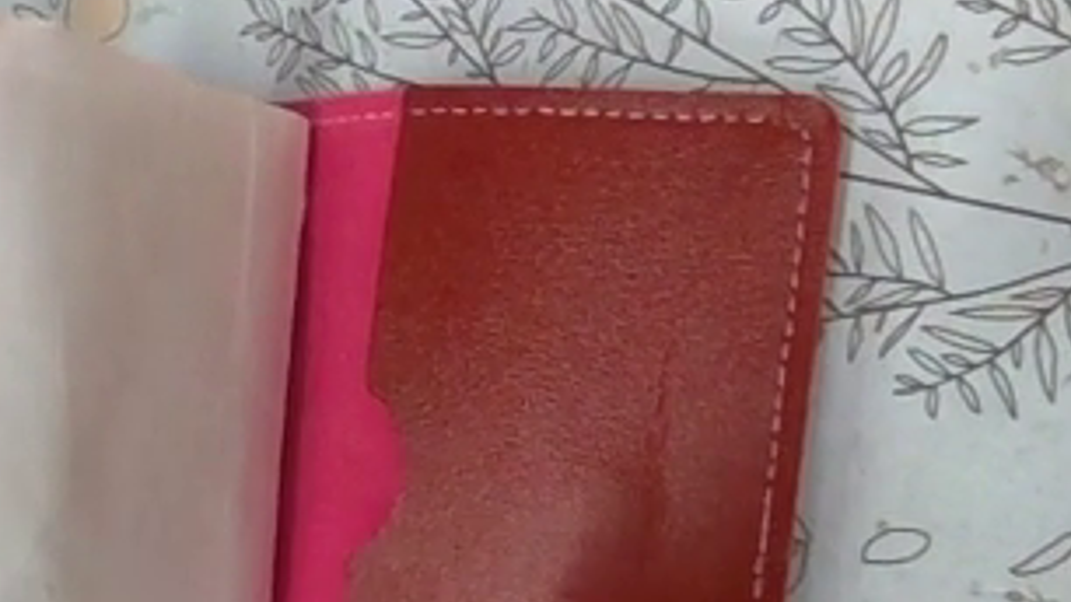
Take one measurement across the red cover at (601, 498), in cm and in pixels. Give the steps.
Actual span ~ 7.3 cm
Edges: (284, 474), (794, 513)
Span in pixels = sqrt((794 - 284)**2 + (513 - 474)**2) = 511 px
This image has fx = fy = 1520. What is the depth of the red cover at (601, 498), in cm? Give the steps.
Distance from the camera = focal length * actual span / span in pixels = 1520 * 7.3 / 511 = 21.7 cm
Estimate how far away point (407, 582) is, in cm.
21.4
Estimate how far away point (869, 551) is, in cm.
19.0
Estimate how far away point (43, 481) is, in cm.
18.1
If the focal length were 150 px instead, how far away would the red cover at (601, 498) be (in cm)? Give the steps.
Distance from the camera = focal length * actual span / span in pixels = 150 * 7.3 / 511 = 2.1 cm
